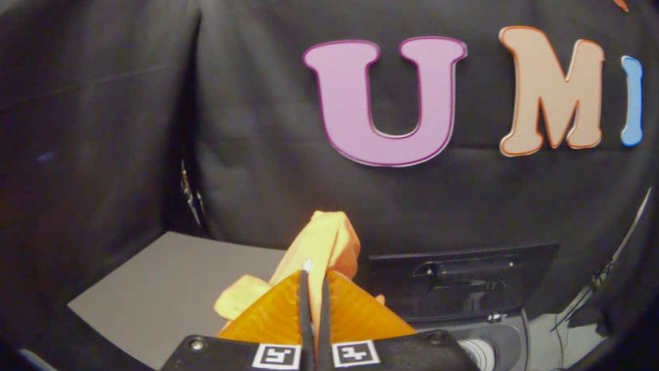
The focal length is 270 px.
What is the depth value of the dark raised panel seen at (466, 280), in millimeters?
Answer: Around 387 mm
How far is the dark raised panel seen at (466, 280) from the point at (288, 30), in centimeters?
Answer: Around 65.9 cm
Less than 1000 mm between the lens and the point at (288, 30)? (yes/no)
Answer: Yes
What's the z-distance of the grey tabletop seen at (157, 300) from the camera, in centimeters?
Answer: Around 36.9 cm
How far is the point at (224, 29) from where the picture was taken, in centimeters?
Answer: Around 50.0 cm
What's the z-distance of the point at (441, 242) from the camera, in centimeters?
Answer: Around 60.5 cm
